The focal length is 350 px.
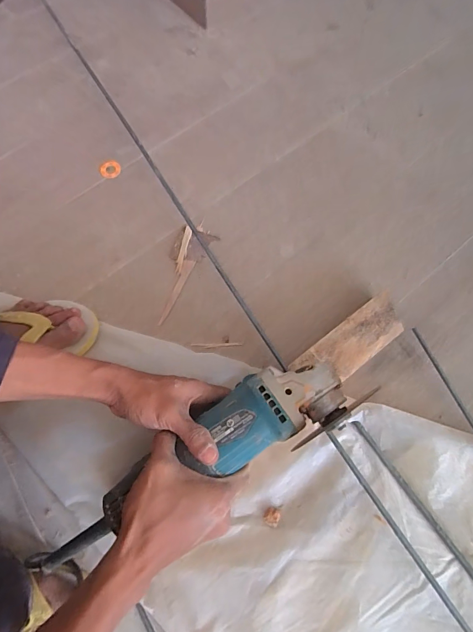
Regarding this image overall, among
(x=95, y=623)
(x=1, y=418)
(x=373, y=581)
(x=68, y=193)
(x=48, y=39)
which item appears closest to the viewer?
(x=95, y=623)

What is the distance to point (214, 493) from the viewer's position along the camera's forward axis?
11.78 inches

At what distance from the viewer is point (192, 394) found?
344mm

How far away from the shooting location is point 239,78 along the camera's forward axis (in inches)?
24.92

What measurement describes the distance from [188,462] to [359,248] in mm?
384

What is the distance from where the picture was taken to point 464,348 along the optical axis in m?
0.466

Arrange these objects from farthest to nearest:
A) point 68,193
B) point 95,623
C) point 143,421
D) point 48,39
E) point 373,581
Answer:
1. point 48,39
2. point 68,193
3. point 373,581
4. point 143,421
5. point 95,623

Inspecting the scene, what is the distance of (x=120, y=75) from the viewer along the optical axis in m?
0.642

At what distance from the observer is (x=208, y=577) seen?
367mm

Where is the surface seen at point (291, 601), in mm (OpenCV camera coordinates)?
(55, 286, 355)

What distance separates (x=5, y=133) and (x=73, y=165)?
5.67 inches

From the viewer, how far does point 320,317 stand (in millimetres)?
489

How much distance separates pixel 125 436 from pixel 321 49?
75.4 centimetres

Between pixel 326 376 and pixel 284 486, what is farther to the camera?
pixel 284 486

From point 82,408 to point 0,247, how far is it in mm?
287

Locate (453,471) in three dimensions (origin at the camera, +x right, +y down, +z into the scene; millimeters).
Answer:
(244, 174, 397)

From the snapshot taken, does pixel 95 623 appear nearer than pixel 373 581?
Yes

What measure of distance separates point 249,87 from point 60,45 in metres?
0.360

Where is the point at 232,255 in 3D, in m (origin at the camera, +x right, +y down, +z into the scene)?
(-0.006, -0.088, 0.518)

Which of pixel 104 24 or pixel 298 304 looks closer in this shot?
pixel 298 304

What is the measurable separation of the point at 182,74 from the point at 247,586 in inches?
30.31

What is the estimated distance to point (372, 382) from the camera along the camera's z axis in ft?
1.480

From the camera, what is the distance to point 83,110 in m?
0.612
